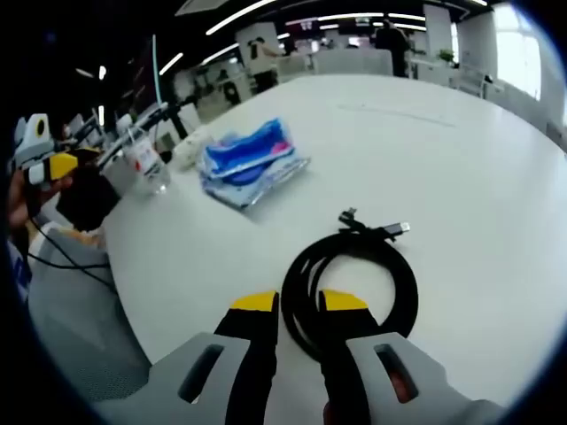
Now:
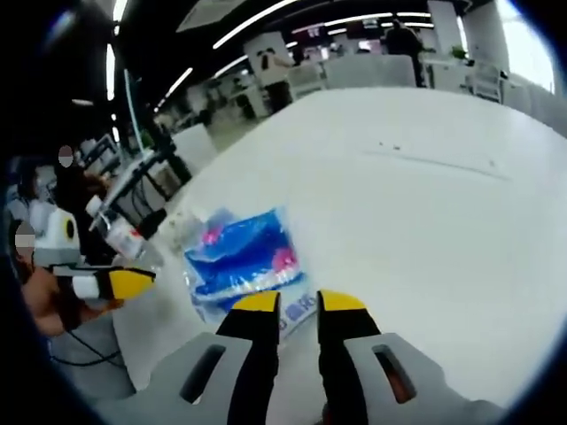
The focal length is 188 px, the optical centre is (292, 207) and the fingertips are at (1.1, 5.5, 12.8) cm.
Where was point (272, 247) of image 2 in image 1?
[271, 141]
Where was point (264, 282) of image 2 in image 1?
[266, 159]
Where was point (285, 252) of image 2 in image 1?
[281, 144]
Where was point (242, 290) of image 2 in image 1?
[249, 166]
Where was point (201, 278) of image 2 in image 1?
[216, 164]
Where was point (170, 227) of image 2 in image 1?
[187, 145]
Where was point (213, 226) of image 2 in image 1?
[223, 142]
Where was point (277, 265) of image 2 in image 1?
[275, 150]
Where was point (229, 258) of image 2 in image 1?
[241, 147]
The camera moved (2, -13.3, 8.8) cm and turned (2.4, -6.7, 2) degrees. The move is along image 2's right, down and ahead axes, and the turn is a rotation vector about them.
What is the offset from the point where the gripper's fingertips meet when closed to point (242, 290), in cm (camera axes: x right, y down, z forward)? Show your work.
In image 1: (249, 166)
Lens distortion: too large to triangulate
Depth by eye: about 17.4 cm
Right of the camera: about -5.2 cm
Down from the camera: about 8.5 cm
Offset = (right, down, depth) - fingertips = (-5.2, 8.5, 17.4) - (1.1, 5.5, 12.8) = (-6.3, 3.0, 4.6) cm
Would closing now pinch that exact spot? no
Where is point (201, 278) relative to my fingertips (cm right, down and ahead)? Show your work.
In image 1: (216, 164)
Lens distortion: too large to triangulate
Depth by eye: about 18.9 cm
Right of the camera: about -10.6 cm
Down from the camera: about 8.3 cm
Offset = (right, down, depth) - fingertips = (-10.6, 8.3, 18.9) - (1.1, 5.5, 12.8) = (-11.7, 2.8, 6.1) cm
Would closing now pinch that exact spot? no
